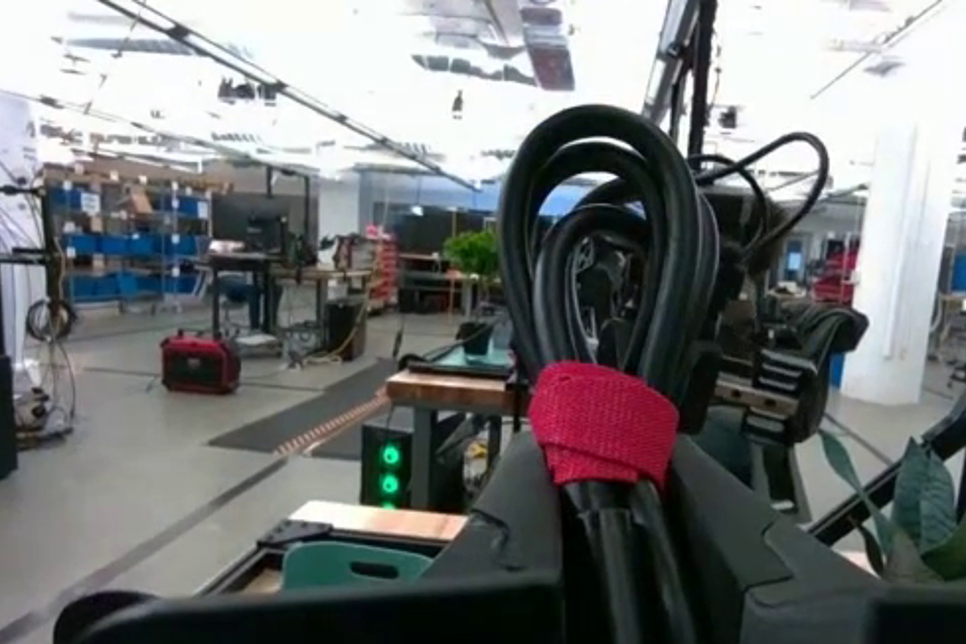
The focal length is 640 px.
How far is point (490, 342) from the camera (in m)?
2.105
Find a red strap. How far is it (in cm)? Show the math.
Pixel: (601, 417)
Opposite edges: (532, 423), (676, 423)
Span in the image = 676 - 532 = 144 px
Actual span ≈ 2.2 cm
Depth = focal length * actual span / span in the image = 640 * 2.2 / 144 = 9.8 cm
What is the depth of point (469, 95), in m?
5.198
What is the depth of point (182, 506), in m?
2.661
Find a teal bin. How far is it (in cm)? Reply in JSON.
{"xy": [324, 563], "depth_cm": 56.6}
